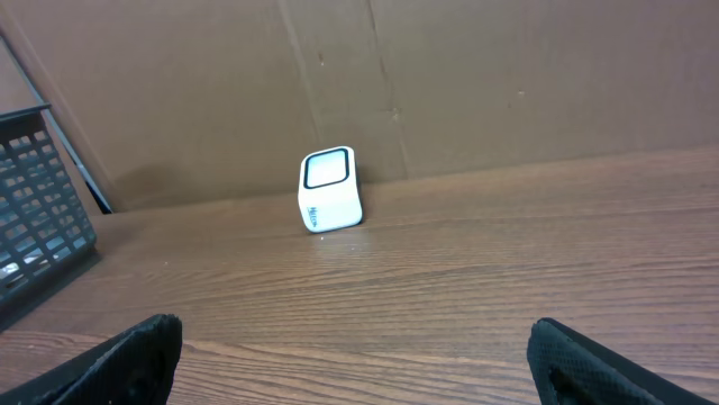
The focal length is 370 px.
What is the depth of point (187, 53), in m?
0.675
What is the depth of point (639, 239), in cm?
36.7
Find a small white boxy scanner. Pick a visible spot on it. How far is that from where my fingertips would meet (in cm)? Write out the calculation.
Where the fingertips would meet: at (355, 335), depth ≈ 9.5 cm
Small white boxy scanner: at (328, 196), depth ≈ 53.0 cm
Forward = object depth - fingertip depth = 53.0 - 9.5 = 43.5 cm
Right of the fingertips ≈ -4.0 cm
Down from the fingertips ≈ -4.2 cm
Straight-line distance = sqrt(forward^2 + right^2 + down^2) = sqrt(43.5^2 + (-4.0)^2 + (-4.2)^2) = 43.9 cm
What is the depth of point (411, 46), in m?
0.552
